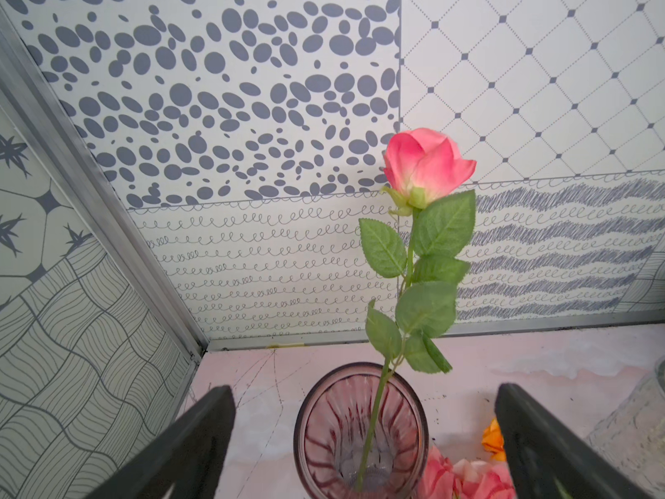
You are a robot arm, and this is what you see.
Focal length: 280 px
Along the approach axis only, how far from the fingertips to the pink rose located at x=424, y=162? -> 14.2 cm
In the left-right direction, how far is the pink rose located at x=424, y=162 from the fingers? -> 4.3 cm right
